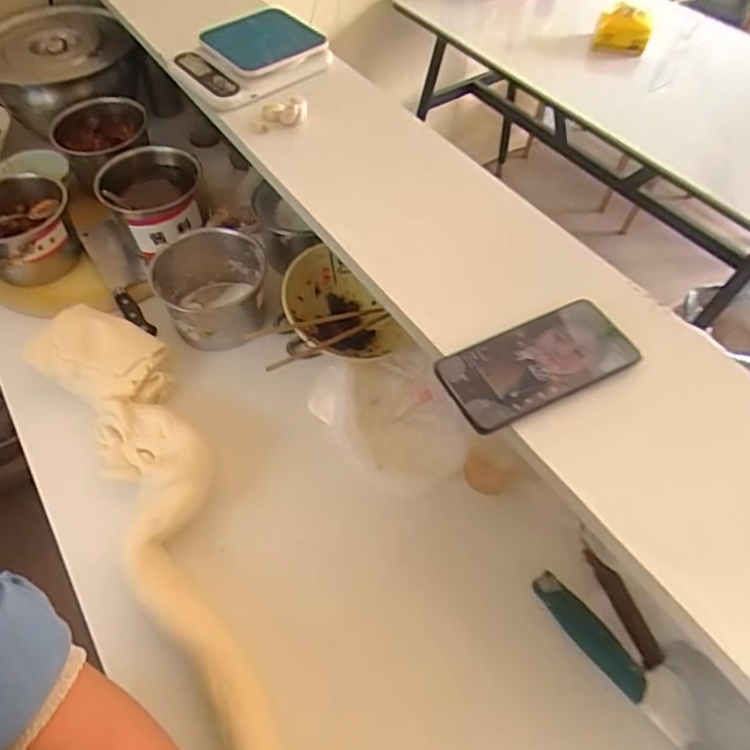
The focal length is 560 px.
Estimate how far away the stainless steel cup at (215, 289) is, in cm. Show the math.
Edges: (208, 227), (208, 351)
Physical span across the line of sight: about 17.7 cm
Span in the image = 351 - 227 = 124 px
Depth = focal length * physical span / span in the image = 560 * 17.7 / 124 = 79.9 cm
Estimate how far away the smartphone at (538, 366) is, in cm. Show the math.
Edges: (453, 402), (614, 324)
Physical span across the line of sight: about 15.0 cm
Span in the image = sqrt((614 - 453)^2 + (402 - 324)^2) = 179 px
Depth = focal length * physical span / span in the image = 560 * 15.0 / 179 = 46.9 cm
